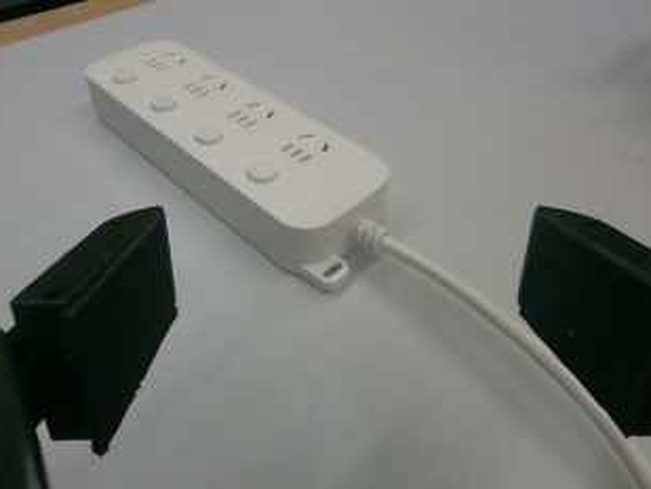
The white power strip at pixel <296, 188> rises 3 centimeters from the table.
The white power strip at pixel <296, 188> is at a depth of 21 centimeters.
